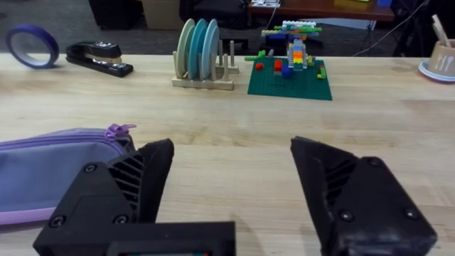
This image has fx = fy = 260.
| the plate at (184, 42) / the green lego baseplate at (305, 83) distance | 25.3 centimetres |
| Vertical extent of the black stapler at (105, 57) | 6.0 centimetres |
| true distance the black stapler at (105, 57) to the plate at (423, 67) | 69.0 centimetres |
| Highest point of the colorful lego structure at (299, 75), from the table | 10.1 centimetres |
